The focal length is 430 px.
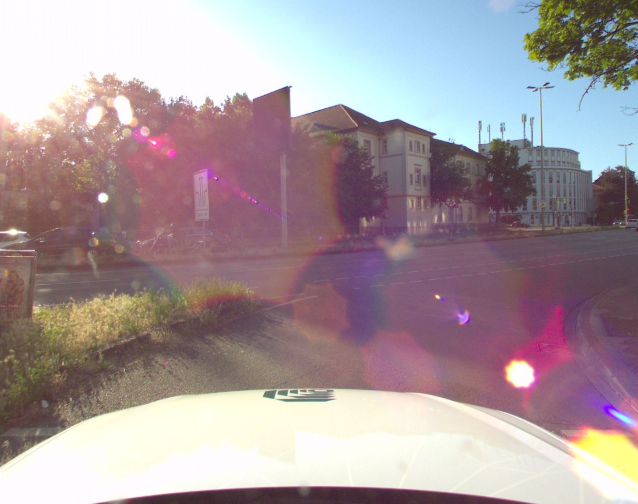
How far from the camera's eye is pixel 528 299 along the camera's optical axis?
9.10 m

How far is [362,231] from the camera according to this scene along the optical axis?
171ft

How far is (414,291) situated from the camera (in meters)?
10.0

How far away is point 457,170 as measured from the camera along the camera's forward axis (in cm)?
5386

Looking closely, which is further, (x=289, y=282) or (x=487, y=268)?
(x=487, y=268)

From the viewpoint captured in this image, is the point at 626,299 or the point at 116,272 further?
the point at 116,272

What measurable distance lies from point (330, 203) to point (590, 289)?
103ft

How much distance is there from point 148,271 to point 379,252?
11016 mm

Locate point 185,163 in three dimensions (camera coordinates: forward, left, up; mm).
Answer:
(34627, 11121, 7213)

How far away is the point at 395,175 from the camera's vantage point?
52.9 metres

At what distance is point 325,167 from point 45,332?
35090 mm

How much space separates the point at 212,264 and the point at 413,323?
10.3 meters

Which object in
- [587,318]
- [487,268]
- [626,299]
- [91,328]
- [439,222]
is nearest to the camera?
[91,328]

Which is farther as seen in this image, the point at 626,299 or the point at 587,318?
the point at 626,299

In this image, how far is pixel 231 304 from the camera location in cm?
755

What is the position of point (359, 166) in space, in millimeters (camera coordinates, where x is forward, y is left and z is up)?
(43457, -3958, 8587)

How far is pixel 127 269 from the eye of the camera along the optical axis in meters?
14.4

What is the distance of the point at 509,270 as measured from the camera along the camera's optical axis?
46.0 feet

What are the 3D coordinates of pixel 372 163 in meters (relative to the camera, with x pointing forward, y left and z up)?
(53.22, -6.41, 10.84)

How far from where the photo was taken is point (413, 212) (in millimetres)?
53186

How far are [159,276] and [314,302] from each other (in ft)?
19.6

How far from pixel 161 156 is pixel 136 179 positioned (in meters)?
5.72

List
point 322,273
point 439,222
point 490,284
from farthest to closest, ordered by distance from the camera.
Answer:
point 439,222, point 322,273, point 490,284
